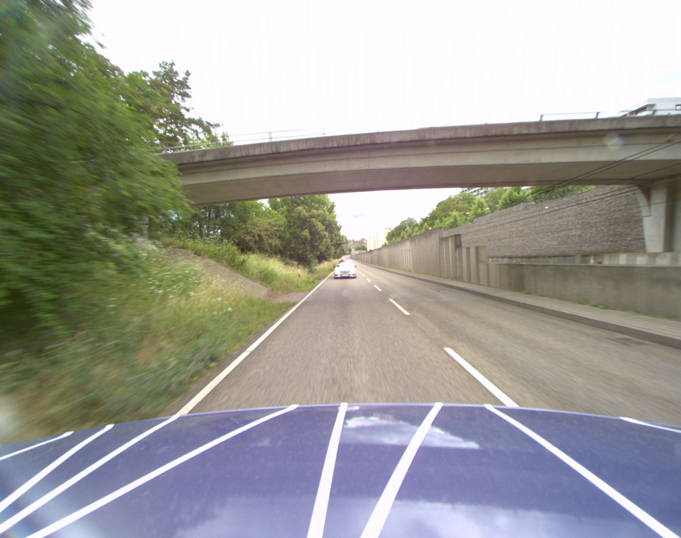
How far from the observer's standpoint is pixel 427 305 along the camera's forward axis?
9700 mm

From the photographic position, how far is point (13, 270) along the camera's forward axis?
10.5 ft

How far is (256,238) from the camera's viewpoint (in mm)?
23874

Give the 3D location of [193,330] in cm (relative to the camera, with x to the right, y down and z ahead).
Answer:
(-280, 117, 542)

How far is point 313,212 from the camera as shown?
25989 mm

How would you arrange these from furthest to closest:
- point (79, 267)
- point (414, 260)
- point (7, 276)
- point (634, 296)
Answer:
point (414, 260) > point (634, 296) > point (79, 267) > point (7, 276)

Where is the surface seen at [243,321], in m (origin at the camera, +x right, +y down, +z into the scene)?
(-2.40, 1.28, 6.97)

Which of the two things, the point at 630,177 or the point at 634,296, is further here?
the point at 630,177

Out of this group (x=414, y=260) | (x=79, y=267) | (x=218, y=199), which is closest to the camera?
(x=79, y=267)

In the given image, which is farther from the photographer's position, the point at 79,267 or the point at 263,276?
the point at 263,276

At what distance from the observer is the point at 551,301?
8260 millimetres

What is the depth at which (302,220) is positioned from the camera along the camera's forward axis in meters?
26.6

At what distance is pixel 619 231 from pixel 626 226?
0.45 meters

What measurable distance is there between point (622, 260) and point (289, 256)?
80.8 feet

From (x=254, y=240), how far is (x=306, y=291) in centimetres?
1050

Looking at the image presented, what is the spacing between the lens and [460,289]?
41.4 feet

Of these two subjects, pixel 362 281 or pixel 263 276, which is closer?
pixel 263 276

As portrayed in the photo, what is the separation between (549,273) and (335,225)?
22265 mm

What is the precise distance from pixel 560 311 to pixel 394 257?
28.6 meters

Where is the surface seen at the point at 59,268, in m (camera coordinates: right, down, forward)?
(-3.97, -0.01, 4.02)

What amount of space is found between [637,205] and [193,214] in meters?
26.3

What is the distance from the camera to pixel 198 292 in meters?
7.26

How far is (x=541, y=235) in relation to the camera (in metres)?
22.2
